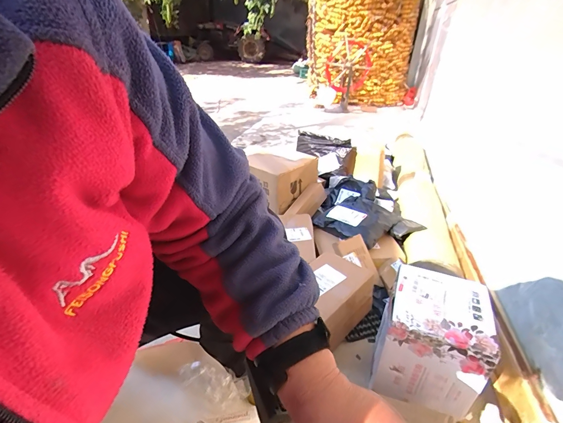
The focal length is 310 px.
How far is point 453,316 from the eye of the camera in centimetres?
55.2

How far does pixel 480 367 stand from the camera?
1.674 feet

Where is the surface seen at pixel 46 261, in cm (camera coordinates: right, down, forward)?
(-11.3, 2.4, 14.9)

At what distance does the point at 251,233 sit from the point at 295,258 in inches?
2.18

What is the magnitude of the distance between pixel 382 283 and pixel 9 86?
3.167ft

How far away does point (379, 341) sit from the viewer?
2.641ft

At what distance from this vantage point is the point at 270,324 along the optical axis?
11.11 inches

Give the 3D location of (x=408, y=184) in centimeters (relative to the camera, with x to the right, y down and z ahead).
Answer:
(60.5, -13.0, 148.3)

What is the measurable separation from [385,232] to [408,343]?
1.906ft

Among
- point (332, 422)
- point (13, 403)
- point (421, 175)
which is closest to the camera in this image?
point (13, 403)

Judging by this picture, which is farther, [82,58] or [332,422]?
[332,422]

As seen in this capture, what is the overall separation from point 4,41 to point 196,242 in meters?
0.217

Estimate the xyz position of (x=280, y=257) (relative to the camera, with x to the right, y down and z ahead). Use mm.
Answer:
(-1, 47, 321)

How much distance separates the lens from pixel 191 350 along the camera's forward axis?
611 millimetres

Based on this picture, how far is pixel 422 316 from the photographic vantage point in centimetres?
55.4

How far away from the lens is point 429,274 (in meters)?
0.650

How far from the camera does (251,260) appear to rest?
30.9cm

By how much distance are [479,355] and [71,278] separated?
581 millimetres

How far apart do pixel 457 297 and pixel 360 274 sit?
29.2cm

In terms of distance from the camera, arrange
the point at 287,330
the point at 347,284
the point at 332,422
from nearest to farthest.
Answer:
the point at 332,422
the point at 287,330
the point at 347,284

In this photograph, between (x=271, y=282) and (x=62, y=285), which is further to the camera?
(x=271, y=282)

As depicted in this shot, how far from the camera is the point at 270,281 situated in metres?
0.300

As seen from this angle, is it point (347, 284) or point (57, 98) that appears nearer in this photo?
point (57, 98)
